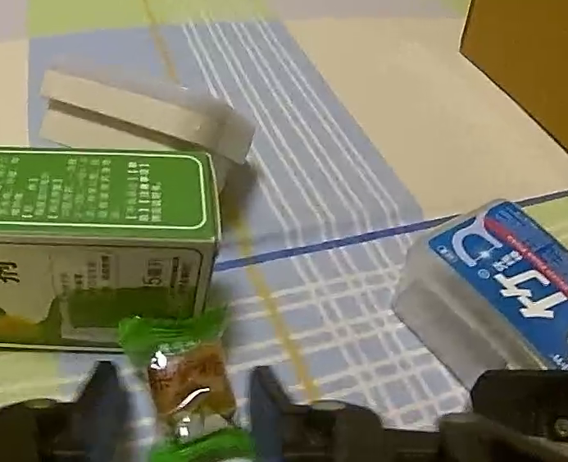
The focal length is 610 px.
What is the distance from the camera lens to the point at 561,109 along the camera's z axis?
0.292 meters

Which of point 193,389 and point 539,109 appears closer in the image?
point 193,389

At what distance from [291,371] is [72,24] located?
9.30 inches

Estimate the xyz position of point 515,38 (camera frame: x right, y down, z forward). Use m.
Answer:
(0.130, -0.104, 0.309)

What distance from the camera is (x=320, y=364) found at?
18.3 cm

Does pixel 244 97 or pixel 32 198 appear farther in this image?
pixel 244 97

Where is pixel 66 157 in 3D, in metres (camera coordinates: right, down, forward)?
(-0.055, -0.019, 0.148)

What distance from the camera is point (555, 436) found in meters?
0.141

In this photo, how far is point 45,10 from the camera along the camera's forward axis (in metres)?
0.319

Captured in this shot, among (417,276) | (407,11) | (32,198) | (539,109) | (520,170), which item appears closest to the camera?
(32,198)

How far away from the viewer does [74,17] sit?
318mm

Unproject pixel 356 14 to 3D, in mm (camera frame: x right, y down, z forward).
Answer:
(49, -136, 370)

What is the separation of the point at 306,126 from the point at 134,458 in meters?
0.168

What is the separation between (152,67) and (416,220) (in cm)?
14.7

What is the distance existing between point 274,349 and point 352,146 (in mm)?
114

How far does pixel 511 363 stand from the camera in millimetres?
168

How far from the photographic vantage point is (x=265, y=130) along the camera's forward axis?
264 mm

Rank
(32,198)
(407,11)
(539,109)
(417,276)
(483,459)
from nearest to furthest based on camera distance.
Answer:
(483,459), (32,198), (417,276), (539,109), (407,11)

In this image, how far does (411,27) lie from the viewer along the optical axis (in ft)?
1.215

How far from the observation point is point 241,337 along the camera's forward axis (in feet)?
0.609

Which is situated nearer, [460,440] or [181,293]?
[460,440]

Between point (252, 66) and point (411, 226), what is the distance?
4.85 inches

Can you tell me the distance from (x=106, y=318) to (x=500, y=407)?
11.1 centimetres
